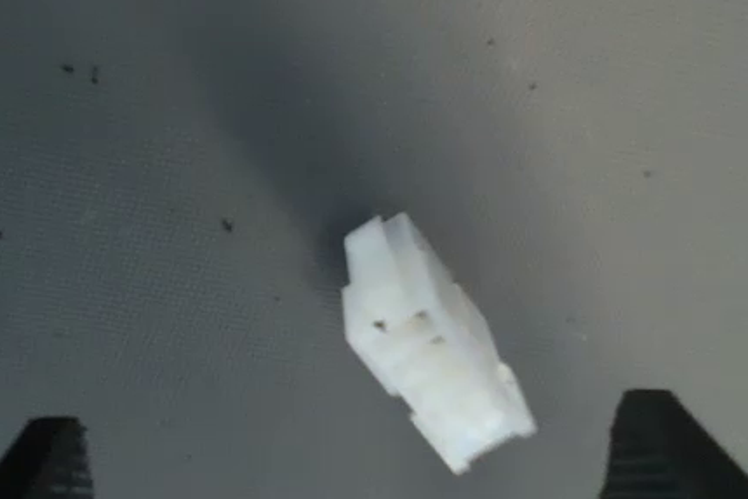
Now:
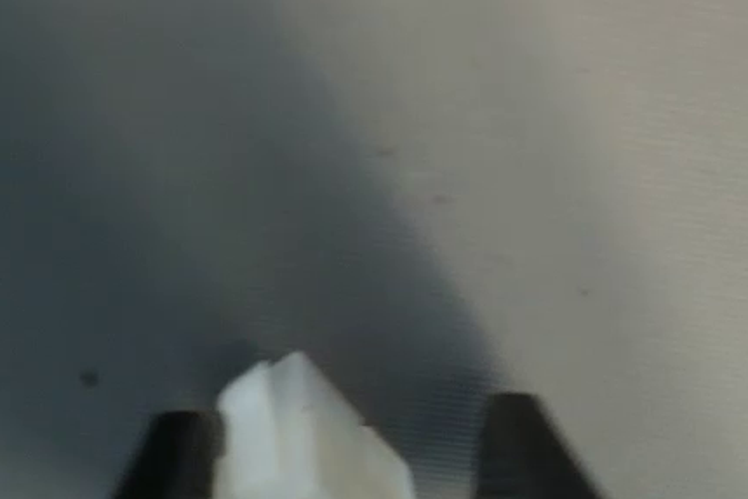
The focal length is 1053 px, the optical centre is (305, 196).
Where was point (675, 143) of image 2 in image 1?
[718, 48]
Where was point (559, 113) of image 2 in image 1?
[626, 17]
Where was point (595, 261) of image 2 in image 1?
[646, 146]
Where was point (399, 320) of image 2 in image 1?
[482, 189]
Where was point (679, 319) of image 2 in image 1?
[710, 199]
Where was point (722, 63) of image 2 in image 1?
out of view
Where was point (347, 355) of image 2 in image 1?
[436, 218]
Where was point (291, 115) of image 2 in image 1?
[411, 8]
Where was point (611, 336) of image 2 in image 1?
[654, 212]
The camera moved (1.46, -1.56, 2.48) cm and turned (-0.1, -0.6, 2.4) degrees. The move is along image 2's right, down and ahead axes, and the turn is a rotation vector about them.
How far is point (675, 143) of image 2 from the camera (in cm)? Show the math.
Match in image 1: (718, 48)
Lens distortion: small
Without the rotation = (718, 48) rotated by (0.1, 0.6, -2.4) degrees = (724, 28)
Parallax in y = 28 − 143 = -115 px
Pixels from centre = 28 − 196 = -168 px
Depth = (focal length × move down − pixels from centre × move ahead) ÷ parallax = (1053 × (-1.56) − (-168) × 2.48) ÷ (-115) = (-1642.68 − (-416.64)) ÷ (-115) = -1226.04 ÷ (-115) = 10.7 cm
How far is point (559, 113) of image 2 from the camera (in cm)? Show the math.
Match in image 1: (626, 17)
Lens distortion: small
Without the rotation = (626, 17) rotated by (0.1, 0.6, -2.4) degrees = (630, 1)
Parallax in y = 1 − 113 = -112 px
Pixels from centre = 1 − 196 = -195 px
Depth = (focal length × move down − pixels from centre × move ahead) ÷ parallax = (1053 × (-1.56) − (-195) × 2.48) ÷ (-112) = (-1642.68 − (-483.6)) ÷ (-112) = -1159.08 ÷ (-112) = 10.3 cm
